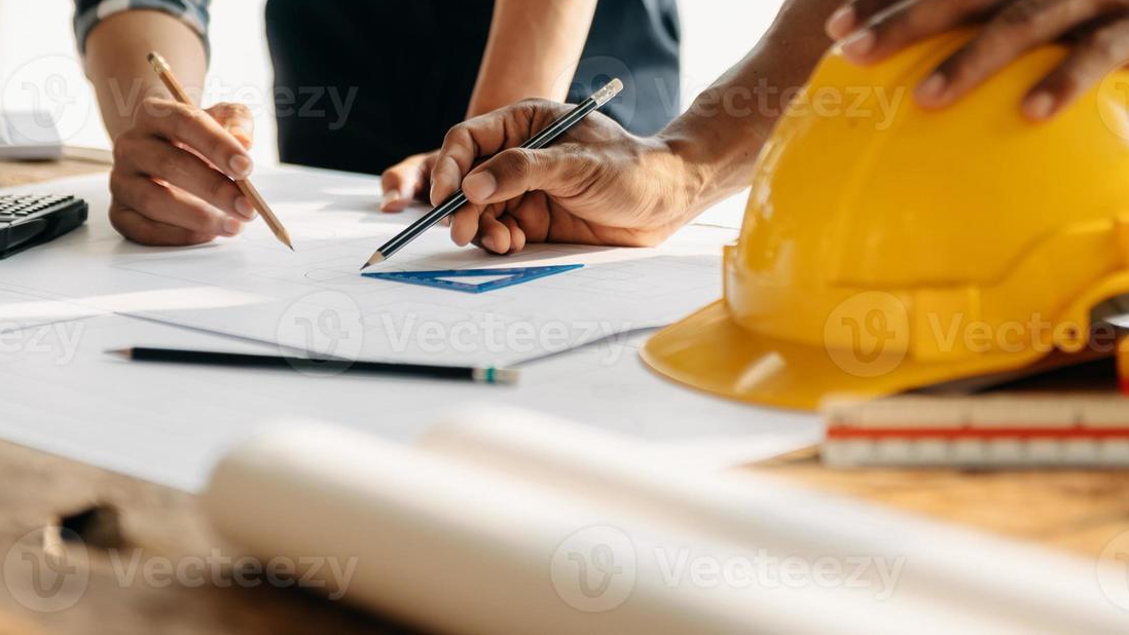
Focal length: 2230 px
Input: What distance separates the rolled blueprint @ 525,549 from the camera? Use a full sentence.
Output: The rolled blueprint @ 525,549 appears at a camera distance of 75.9 centimetres.
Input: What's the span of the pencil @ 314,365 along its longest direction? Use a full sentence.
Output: A ruler laid along the pencil @ 314,365 would read about 18.7 centimetres.
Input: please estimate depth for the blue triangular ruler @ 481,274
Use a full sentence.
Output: The camera depth at the blue triangular ruler @ 481,274 is 121.3 centimetres.
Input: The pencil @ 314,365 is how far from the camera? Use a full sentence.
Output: The estimated depth of the pencil @ 314,365 from the camera is 101.5 centimetres.
